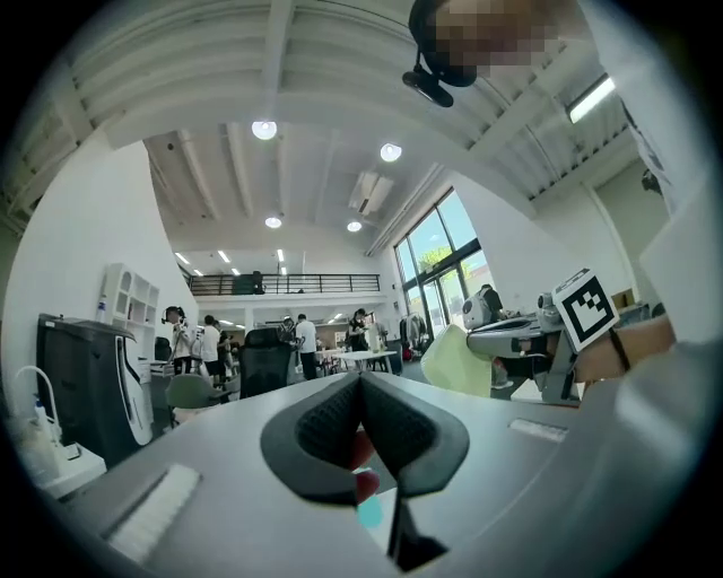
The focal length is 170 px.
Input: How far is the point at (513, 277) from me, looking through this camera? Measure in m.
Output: 2.551 m.
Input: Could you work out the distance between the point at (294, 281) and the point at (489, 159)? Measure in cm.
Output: 631.1 cm.
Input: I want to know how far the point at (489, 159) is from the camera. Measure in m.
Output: 1.320 m.
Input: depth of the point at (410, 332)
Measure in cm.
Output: 523.1 cm.
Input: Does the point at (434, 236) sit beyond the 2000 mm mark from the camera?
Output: Yes.
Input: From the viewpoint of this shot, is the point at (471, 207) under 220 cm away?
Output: No.
